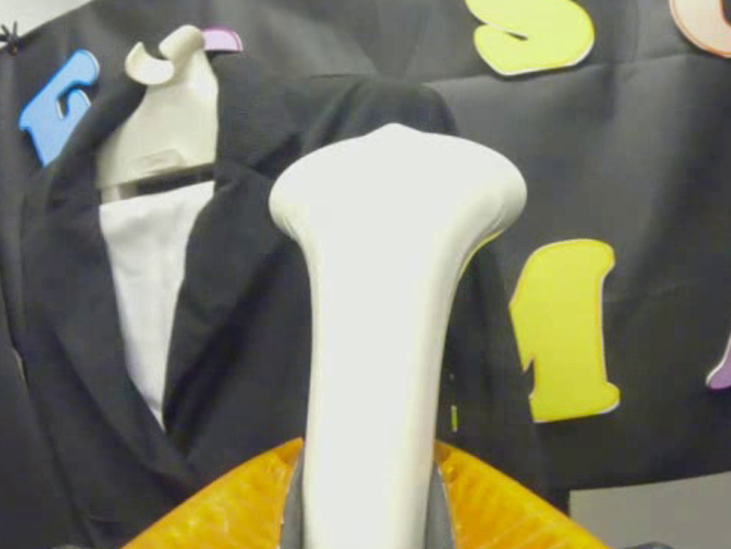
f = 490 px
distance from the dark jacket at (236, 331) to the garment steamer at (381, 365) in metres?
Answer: About 0.189 m apart.
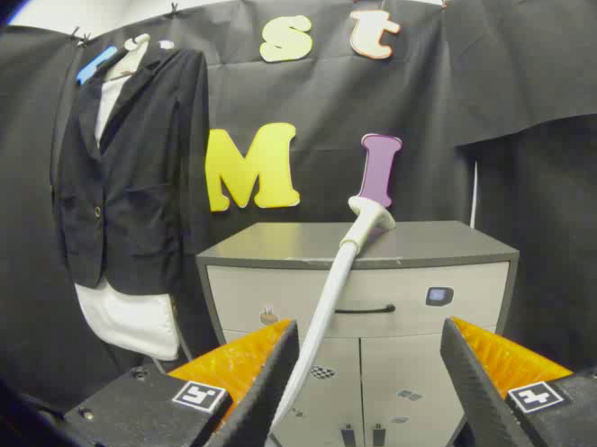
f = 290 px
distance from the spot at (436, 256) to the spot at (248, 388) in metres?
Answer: About 0.362 m apart.
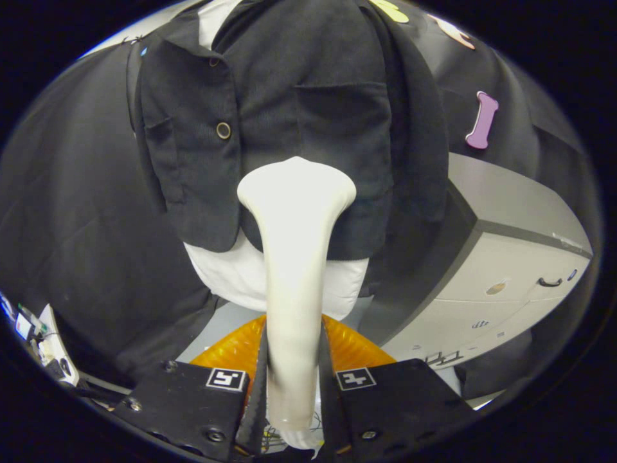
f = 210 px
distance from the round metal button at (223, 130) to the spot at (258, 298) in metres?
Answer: About 0.321 m apart.
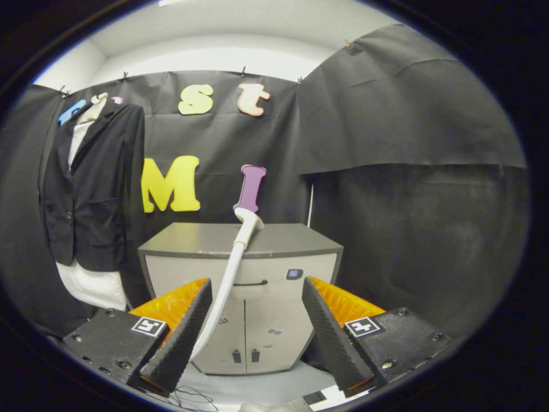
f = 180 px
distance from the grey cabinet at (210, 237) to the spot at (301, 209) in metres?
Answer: About 0.579 m apart.
